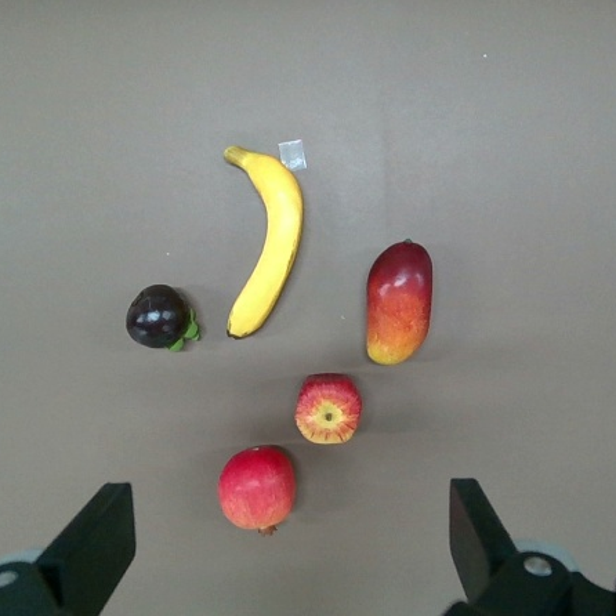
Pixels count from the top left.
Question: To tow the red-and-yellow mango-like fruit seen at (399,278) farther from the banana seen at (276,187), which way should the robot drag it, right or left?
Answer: right

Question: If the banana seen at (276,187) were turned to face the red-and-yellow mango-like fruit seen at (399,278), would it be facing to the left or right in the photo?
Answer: right

